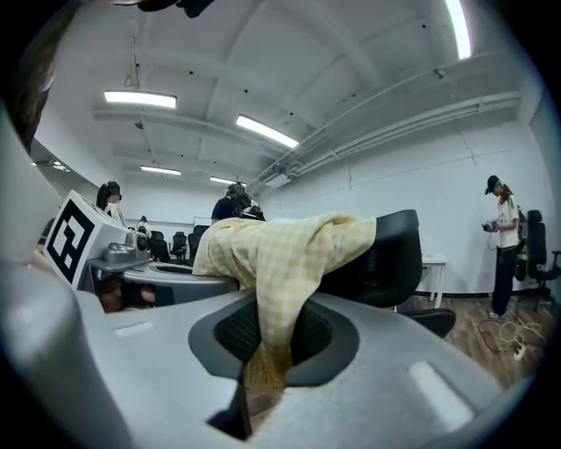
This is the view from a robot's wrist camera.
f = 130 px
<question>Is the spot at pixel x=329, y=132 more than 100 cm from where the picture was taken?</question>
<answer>Yep.</answer>
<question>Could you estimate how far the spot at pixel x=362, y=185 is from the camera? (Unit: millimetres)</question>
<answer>2370 mm.</answer>
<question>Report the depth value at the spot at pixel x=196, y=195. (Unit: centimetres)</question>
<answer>440.7 cm.</answer>
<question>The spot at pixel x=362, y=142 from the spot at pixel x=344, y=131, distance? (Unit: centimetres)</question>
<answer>81.9 cm.</answer>
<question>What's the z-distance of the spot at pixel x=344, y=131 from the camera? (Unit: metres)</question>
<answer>2.486 m.</answer>
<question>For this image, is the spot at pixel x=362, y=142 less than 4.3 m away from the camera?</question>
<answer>Yep.</answer>
